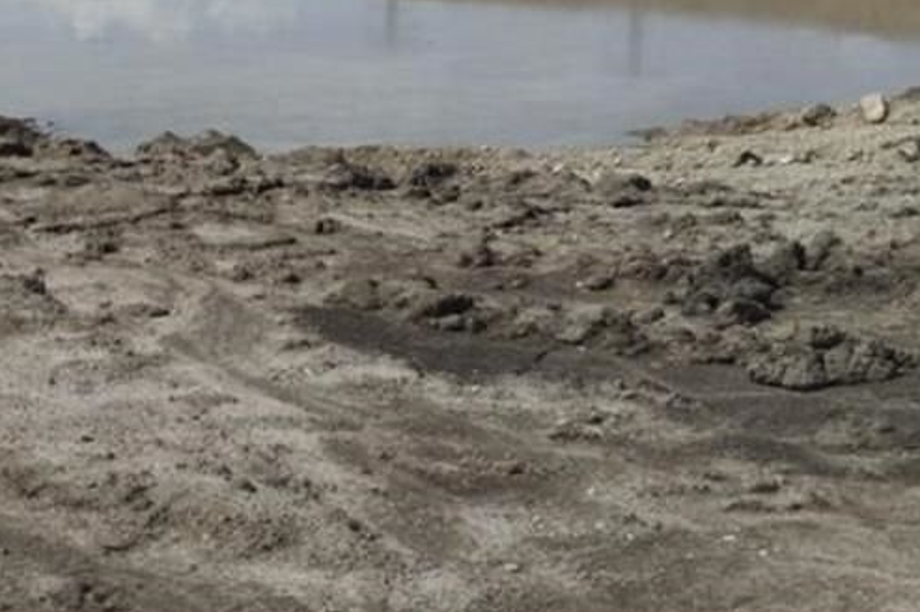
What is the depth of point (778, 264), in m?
10.40
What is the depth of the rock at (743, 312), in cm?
963.3
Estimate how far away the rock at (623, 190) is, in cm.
1279.7
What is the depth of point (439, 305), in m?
9.72
